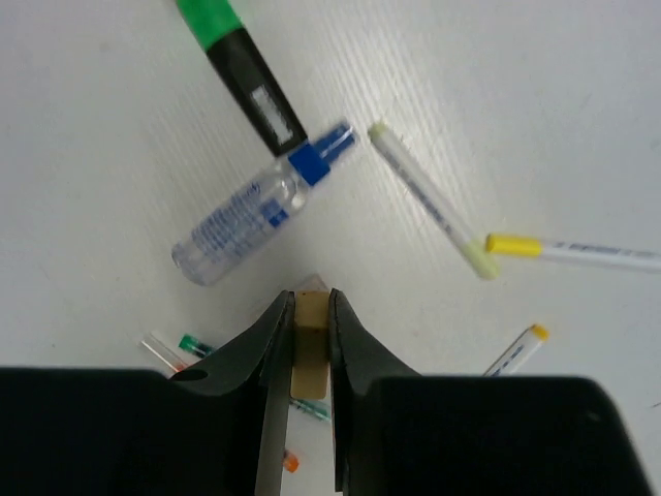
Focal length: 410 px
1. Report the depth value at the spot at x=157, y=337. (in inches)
11.0 inches
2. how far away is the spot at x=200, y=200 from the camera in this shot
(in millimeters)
260 millimeters
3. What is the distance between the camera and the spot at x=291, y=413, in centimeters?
28.8 centimeters
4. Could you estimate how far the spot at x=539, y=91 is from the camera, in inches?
9.6 inches
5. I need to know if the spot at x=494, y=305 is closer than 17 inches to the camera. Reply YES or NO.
YES
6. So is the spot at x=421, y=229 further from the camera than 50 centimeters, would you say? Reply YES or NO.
NO
